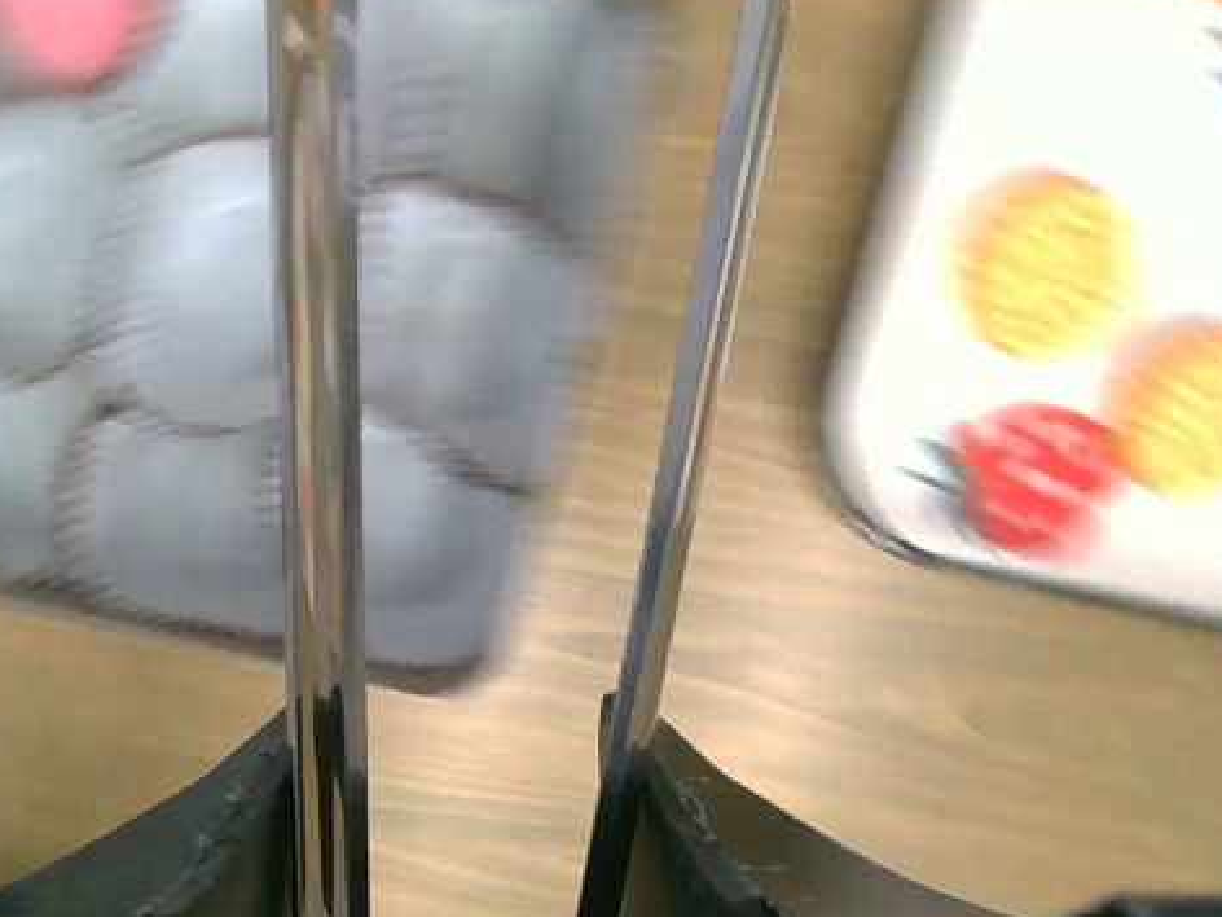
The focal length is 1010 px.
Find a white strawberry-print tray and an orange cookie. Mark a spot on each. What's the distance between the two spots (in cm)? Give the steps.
White strawberry-print tray: at (1057, 402), depth ≈ 29.4 cm
Orange cookie: at (1202, 395), depth ≈ 28.3 cm
Gap in the image plane ≈ 3.5 cm
Depth gap = 29.4 - 28.3 = 1.1 cm
Straight-line distance = √(gap in the image plane² + depth gap²) = √(3.5² + 1.1²) = 3.7 cm
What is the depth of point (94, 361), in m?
0.268
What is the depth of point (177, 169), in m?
0.256
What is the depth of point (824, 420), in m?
0.295
